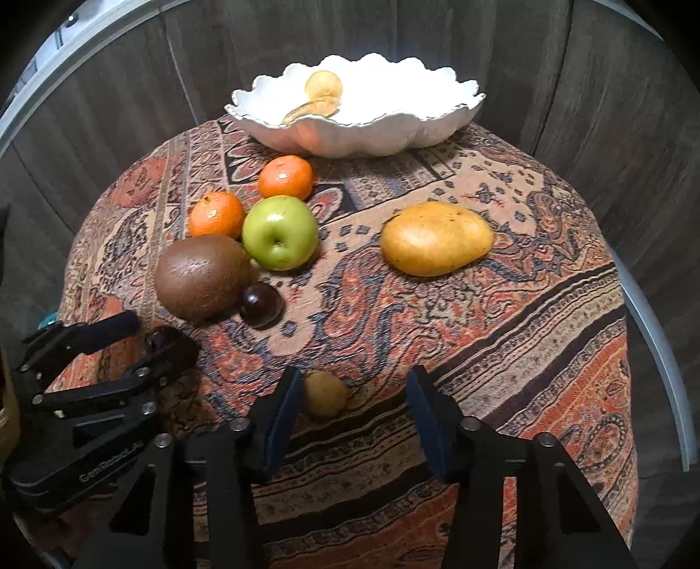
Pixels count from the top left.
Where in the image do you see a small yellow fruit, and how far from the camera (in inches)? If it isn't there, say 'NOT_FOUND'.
[325, 394], 4.7 in
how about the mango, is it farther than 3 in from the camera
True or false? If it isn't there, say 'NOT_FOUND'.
true
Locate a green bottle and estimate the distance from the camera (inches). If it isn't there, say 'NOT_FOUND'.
NOT_FOUND
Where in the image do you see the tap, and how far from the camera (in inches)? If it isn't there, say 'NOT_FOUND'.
NOT_FOUND
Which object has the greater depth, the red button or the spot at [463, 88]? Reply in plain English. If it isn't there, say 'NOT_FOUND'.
NOT_FOUND
